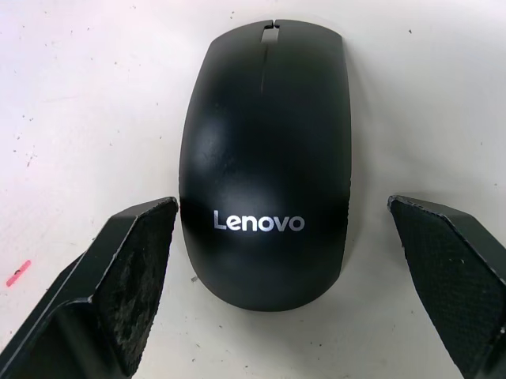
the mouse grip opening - 5.4 cm
